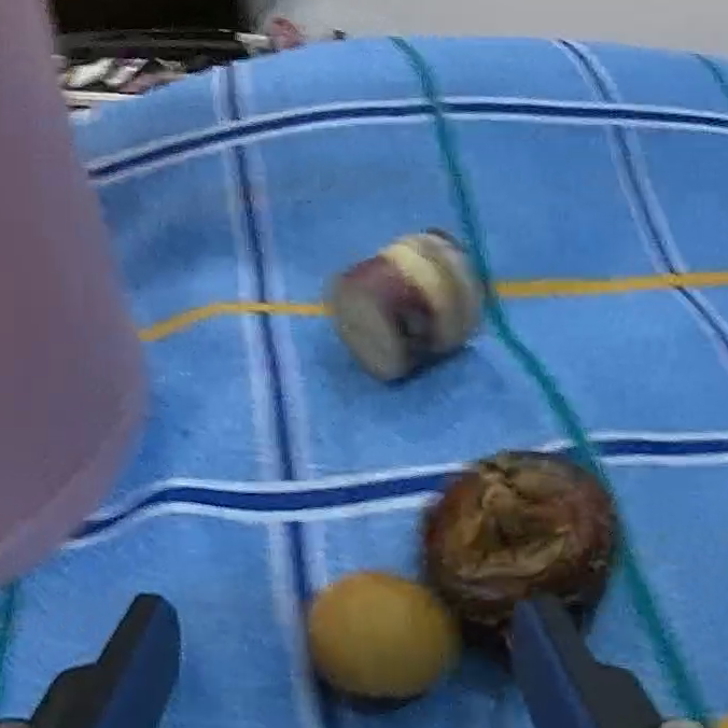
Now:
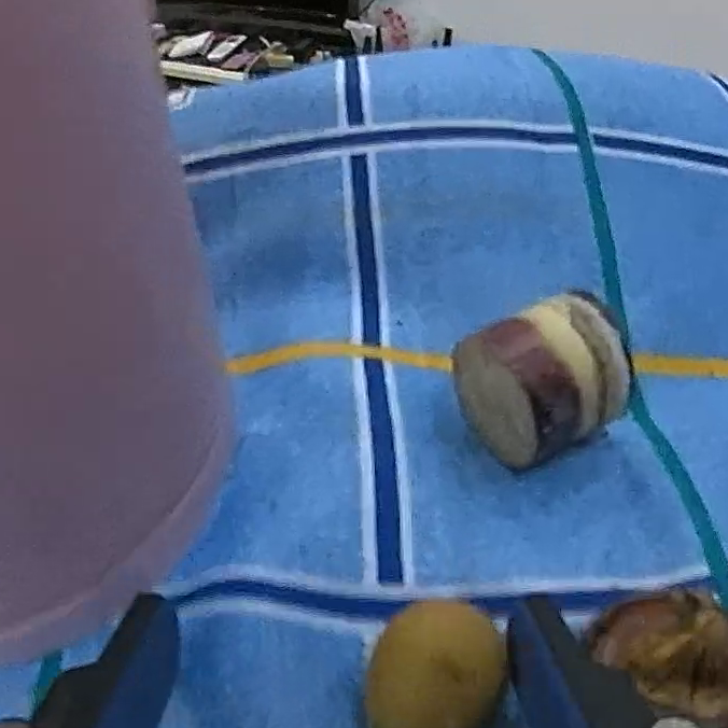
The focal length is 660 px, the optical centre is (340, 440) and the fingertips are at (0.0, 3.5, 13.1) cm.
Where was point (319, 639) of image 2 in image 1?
[233, 529]
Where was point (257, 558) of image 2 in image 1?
[175, 473]
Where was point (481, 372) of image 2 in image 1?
[349, 304]
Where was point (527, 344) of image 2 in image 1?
[382, 274]
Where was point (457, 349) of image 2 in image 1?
[327, 290]
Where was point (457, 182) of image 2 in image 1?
[325, 158]
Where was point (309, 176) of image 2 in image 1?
[196, 167]
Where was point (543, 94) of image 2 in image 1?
[398, 74]
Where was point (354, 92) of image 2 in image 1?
[231, 92]
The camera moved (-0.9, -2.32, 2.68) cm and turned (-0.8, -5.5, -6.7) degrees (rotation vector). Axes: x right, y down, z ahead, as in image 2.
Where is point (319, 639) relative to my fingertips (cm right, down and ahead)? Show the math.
Match in image 1: (233, 529)
Lens distortion: small
Corrected for the turn = (233, 529) rotated by (0.8, 5.5, 6.7) degrees = (288, 509)
Parallax in y = 509 - 639 = -130 px
Pixels from centre = 509 - 440 = 69 px
Depth = (focal length * move down - pixels from centre * move ahead) / parallax = (660 * (-2.32) - 69 * 2.68) / (-130) = (-1531.2 - 184.92) / (-130) = -1716.12 / (-130) = 13.2 cm
Right of the camera = (x - centre x) * depth / focal length = (319 - 340) * 13.2 / 660 = -0.4 cm
Down from the camera = (y - centre y) * depth / focal length = (639 - 440) * 13.2 / 660 = 4.0 cm
From the fingertips = (right, down, depth) - fingertips = (-0.4, 4.0, 13.2) - (0.0, 3.5, 13.1) = (-0.4, 0.5, 0.1) cm
Would closing now pinch that exact spot? yes
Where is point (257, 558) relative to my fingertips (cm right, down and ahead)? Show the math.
Match in image 1: (175, 473)
Lens distortion: small
Corrected for the turn = (175, 473) rotated by (0.8, 5.5, 6.7) degrees = (239, 448)
Parallax in y = 448 - 558 = -110 px
Pixels from centre = 448 - 440 = 8 px
Depth = (focal length * move down - pixels from centre * move ahead) / parallax = (660 * (-2.32) - 8 * 2.68) / (-110) = (-1531.2 - 21.44) / (-110) = -1552.64 / (-110) = 14.1 cm
Right of the camera = (x - centre x) * depth / focal length = (257 - 340) * 14.1 / 660 = -1.8 cm
Down from the camera = (y - centre y) * depth / focal length = (558 - 440) * 14.1 / 660 = 2.5 cm
From the fingertips = (right, down, depth) - fingertips = (-1.8, 2.5, 14.1) - (0.0, 3.5, 13.1) = (-1.8, -1.0, 1.0) cm
Would closing now pinch that exact spot? maybe
